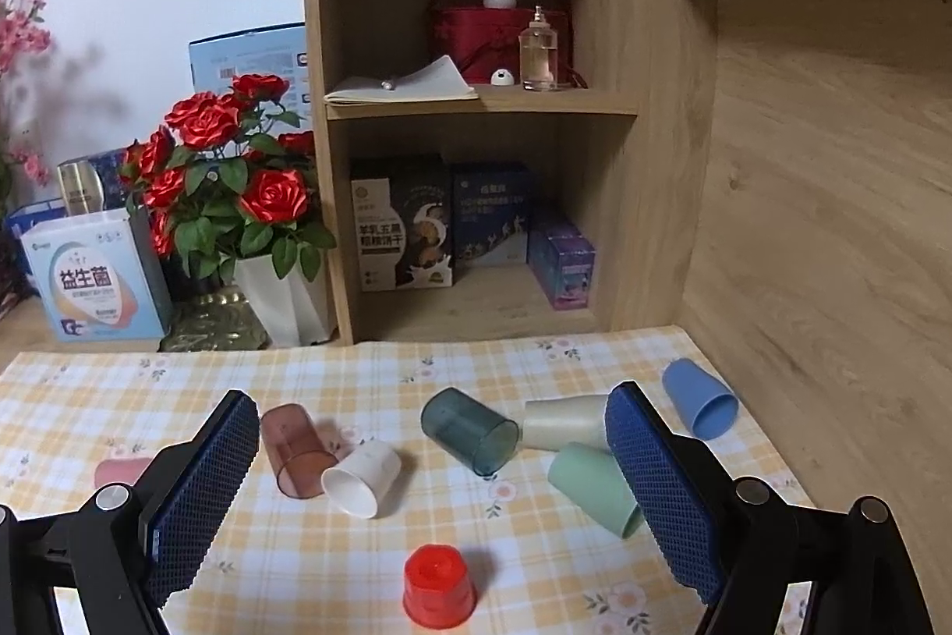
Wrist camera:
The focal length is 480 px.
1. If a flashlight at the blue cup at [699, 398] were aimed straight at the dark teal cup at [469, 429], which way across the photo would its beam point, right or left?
Left.
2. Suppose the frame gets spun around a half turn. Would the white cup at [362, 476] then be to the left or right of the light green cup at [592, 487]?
Right.
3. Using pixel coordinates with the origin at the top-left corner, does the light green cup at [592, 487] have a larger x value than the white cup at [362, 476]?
Yes.
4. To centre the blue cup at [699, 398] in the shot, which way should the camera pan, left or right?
Right.
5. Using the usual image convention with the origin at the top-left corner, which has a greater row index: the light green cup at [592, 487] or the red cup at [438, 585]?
The red cup.
